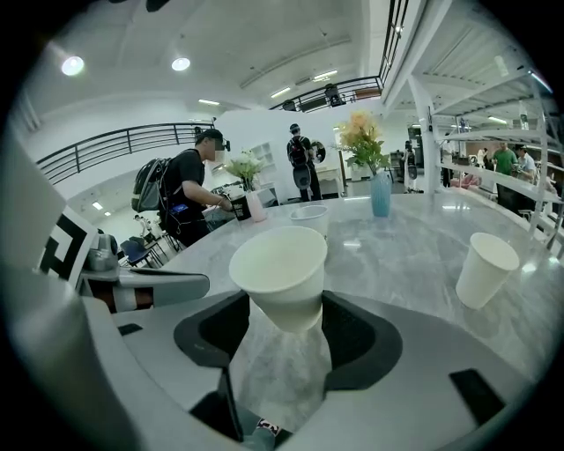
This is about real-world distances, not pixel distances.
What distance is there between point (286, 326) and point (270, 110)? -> Roughly 436.5 cm in a straight line.
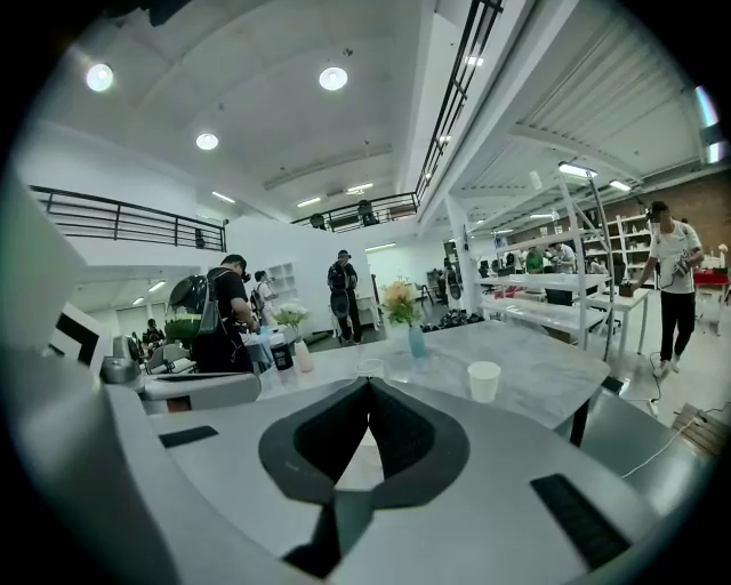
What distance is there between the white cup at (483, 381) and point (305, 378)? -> Roughly 58.1 cm in a straight line.
